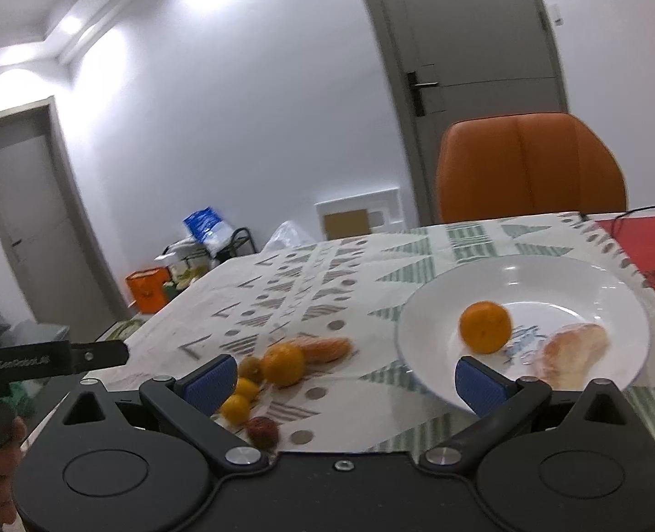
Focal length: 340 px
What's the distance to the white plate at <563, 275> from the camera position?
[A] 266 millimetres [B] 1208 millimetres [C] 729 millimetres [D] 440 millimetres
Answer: A
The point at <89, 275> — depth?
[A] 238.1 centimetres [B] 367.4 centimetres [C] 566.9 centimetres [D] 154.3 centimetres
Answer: A
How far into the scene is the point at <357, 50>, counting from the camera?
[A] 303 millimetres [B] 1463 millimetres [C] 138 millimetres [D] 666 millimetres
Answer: B
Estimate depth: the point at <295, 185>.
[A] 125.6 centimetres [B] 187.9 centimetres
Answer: B
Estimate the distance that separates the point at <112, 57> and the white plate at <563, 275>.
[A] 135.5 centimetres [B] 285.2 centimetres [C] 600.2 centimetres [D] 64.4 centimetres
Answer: B
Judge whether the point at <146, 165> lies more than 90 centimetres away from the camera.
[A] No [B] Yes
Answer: B
